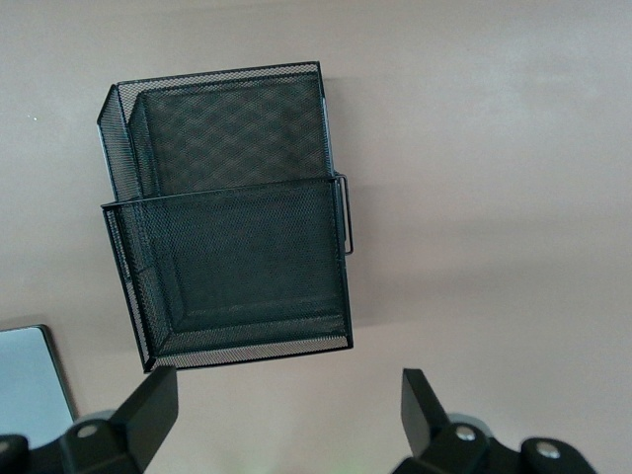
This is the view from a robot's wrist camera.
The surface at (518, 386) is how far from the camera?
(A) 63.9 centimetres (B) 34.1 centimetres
A

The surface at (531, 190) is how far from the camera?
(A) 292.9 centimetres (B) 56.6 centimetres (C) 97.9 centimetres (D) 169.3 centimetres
B

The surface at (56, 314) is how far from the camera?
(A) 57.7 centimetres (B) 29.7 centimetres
A

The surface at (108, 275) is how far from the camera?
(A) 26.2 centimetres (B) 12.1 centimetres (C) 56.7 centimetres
C

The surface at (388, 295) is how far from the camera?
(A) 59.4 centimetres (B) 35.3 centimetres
A

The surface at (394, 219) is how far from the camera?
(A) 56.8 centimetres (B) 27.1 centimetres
A

